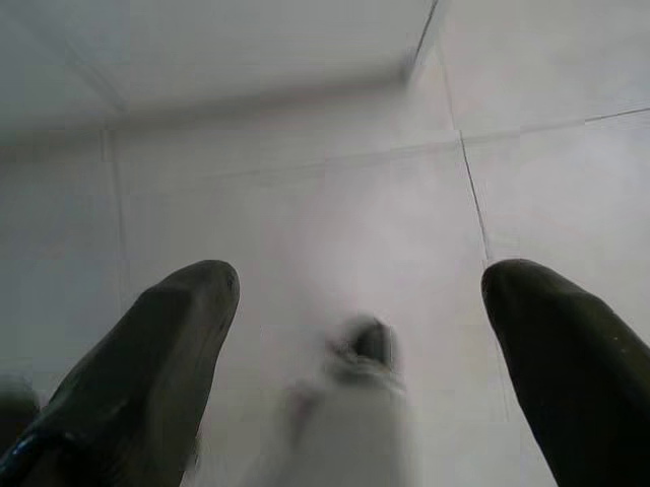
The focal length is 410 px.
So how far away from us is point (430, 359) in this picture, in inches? Around 24.4 inches.
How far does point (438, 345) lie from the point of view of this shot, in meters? Around 0.621 meters.
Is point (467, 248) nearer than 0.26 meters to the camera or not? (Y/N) N.
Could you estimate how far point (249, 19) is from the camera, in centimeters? Around 44.4 centimeters.
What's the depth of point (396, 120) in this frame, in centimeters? Around 66.0 centimeters.
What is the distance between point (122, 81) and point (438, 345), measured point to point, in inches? Around 22.6 inches.
